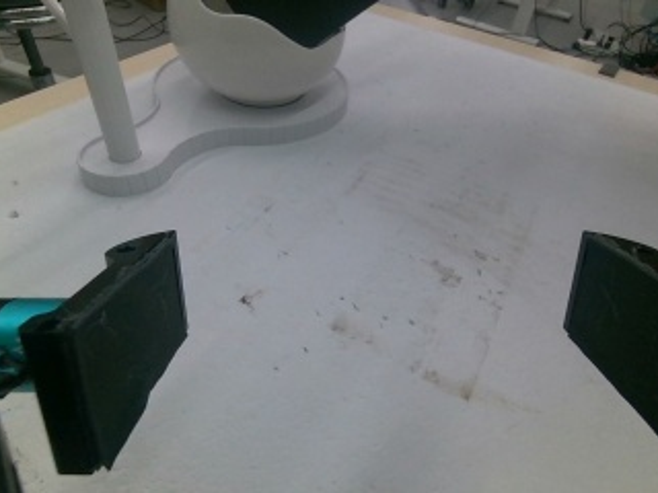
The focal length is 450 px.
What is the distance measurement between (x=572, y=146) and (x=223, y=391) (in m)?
0.358

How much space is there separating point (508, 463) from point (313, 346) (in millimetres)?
100

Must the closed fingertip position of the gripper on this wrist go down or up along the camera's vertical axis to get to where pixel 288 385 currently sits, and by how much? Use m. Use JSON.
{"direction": "down", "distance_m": 0.056}

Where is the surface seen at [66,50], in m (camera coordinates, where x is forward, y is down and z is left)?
(1.872, -0.823, 1.098)

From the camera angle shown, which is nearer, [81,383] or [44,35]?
[81,383]

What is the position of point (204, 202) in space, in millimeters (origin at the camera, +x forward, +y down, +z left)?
(291, -29, 81)

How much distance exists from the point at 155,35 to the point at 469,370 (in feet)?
7.649

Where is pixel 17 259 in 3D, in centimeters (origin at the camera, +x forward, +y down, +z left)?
(24.4, 0.7, 16.9)

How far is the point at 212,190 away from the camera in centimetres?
30.1

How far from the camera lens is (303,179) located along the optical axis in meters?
0.318

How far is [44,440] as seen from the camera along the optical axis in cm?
17.7

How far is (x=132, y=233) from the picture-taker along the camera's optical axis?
0.870ft

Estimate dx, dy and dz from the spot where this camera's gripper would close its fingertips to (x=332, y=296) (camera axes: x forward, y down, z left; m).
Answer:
(0.130, 0.020, 0.009)

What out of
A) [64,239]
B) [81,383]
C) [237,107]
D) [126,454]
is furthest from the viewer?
[237,107]

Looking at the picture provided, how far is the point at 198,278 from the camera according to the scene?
245 millimetres

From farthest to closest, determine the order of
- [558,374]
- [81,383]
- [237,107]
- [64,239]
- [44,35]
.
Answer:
[44,35]
[237,107]
[64,239]
[558,374]
[81,383]

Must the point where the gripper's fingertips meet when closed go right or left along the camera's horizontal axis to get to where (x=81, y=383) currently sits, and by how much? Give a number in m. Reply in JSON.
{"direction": "left", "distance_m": 0.047}

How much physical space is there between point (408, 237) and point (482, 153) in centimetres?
13.4

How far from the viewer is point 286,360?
213 millimetres

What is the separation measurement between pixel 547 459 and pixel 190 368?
6.39 inches

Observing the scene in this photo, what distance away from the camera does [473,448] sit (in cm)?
19.0

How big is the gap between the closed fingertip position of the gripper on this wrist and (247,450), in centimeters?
11.1

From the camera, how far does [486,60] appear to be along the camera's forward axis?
51.9 cm

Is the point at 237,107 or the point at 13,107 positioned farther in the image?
the point at 13,107

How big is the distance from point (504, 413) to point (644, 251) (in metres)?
0.139

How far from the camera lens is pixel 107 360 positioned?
71mm
